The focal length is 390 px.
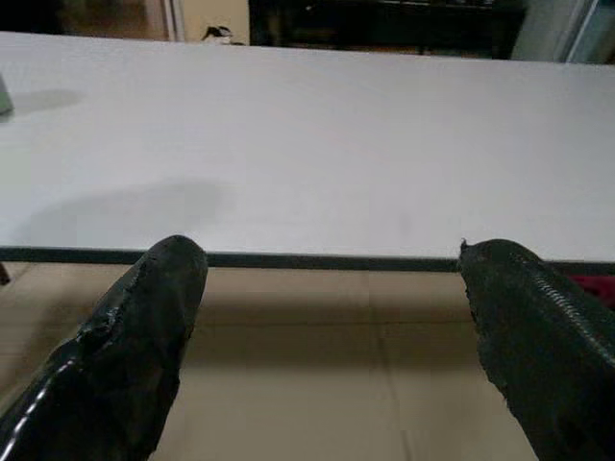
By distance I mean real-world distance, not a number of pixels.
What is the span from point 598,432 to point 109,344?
77mm

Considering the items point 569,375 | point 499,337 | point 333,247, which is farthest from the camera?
point 333,247

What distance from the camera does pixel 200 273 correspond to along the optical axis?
0.10 meters

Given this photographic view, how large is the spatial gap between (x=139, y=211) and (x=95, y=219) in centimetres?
3.0

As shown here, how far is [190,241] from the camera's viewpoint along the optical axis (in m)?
0.10

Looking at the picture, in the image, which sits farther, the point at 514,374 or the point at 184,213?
the point at 184,213

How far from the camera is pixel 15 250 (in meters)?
0.26

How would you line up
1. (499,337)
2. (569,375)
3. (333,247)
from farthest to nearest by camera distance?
(333,247)
(499,337)
(569,375)

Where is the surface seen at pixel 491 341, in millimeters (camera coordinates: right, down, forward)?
(41, 25, 86)

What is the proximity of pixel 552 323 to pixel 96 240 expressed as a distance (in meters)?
0.27

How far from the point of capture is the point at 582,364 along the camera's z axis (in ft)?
0.20

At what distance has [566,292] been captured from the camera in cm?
6.9

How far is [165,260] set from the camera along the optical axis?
84mm

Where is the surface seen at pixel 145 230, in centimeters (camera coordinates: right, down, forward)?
(-11.4, 0.1, 27.4)

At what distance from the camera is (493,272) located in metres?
0.08

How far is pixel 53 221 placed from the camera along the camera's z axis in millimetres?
276

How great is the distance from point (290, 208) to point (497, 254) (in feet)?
0.74

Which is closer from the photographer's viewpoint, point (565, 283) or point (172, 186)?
point (565, 283)

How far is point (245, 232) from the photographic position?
27.8cm

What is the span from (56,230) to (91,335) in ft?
0.82

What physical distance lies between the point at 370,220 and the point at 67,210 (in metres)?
0.23

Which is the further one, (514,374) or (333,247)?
(333,247)

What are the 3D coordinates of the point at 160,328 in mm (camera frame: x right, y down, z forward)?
(-28, 19, 74)
